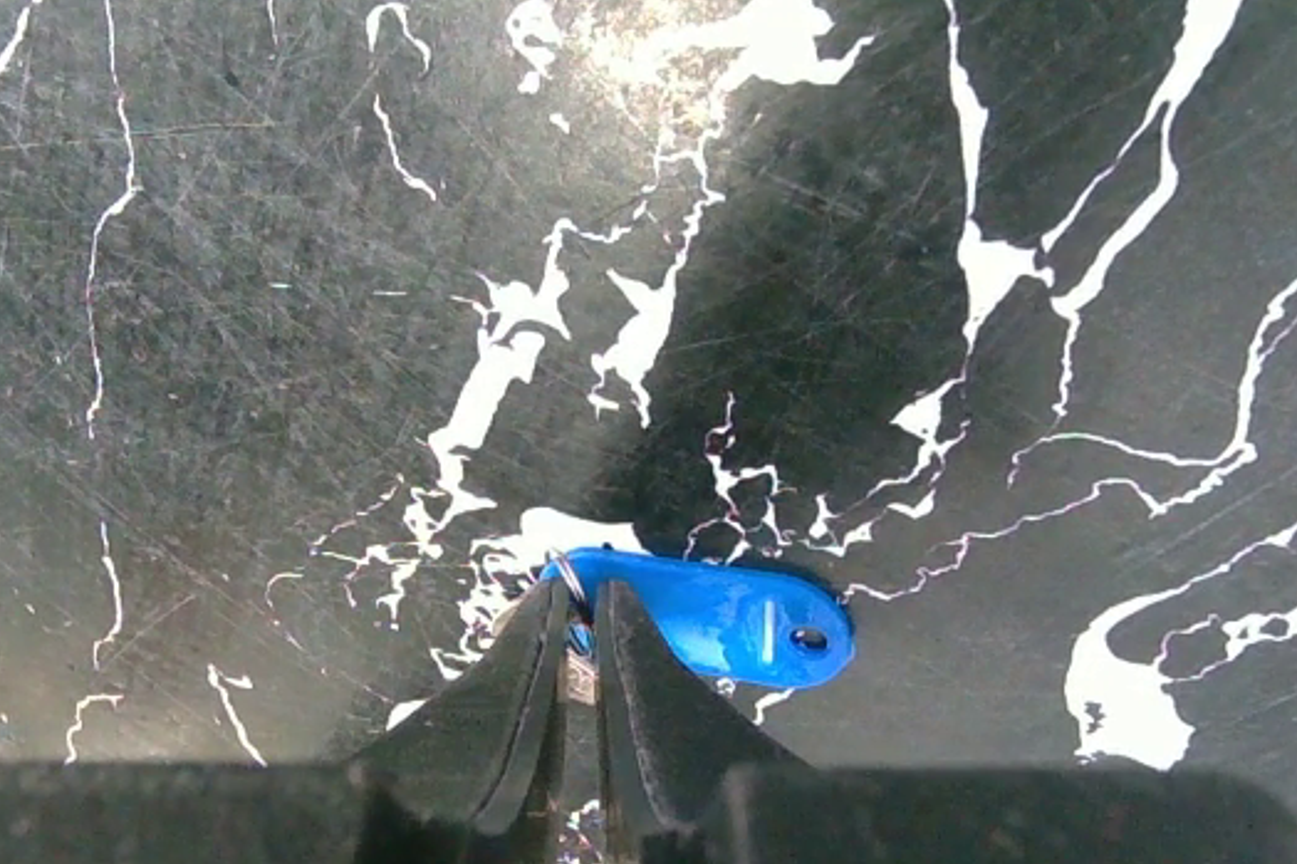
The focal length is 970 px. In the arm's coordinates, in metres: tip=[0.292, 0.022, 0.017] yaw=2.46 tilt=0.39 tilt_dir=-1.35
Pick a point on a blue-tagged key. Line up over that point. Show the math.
Blue-tagged key: at (746, 625)
Going straight down, the gripper lands at: (588, 585)
Error right in the picture ≈ 0.025 m
Error up in the picture ≈ 0.001 m
Picture right, in the arm's axes = (cos(yaw), sin(yaw)) = (cos(2.46), sin(2.46)) = (-0.777, 0.630)
Picture up, in the arm's axes = (-sin(yaw), cos(yaw)) = (-0.630, -0.777)
Move = error right × picture right + error up × picture up = 0.025 × (-0.777, 0.630) + 0.001 × (-0.630, -0.777) = (-0.020, 0.015) m
New position = tip + move = (0.292, 0.022) + (-0.020, 0.015) = (0.272, 0.037) m
Length of the move = √((-0.020)² + 0.015²) = 0.025 m
Lined up before moving (within 0.02 m)? 0.025 ≥ 0.02, so no
